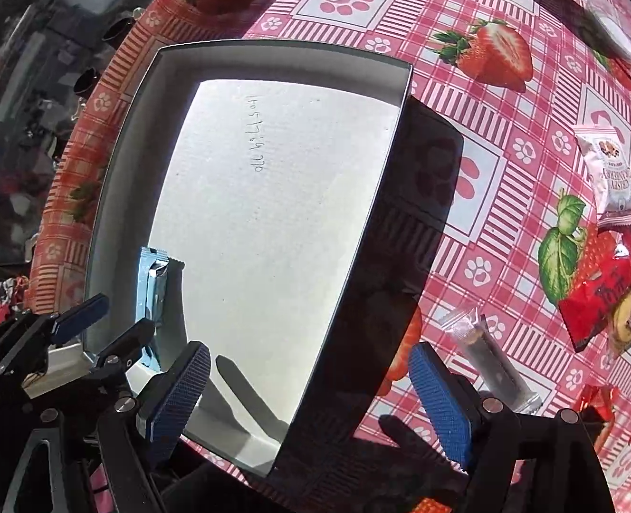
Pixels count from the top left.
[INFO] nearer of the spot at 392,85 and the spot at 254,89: the spot at 392,85
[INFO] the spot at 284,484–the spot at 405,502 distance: 0.104 m
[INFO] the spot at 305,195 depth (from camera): 0.178 m
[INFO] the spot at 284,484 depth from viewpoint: 0.190 m
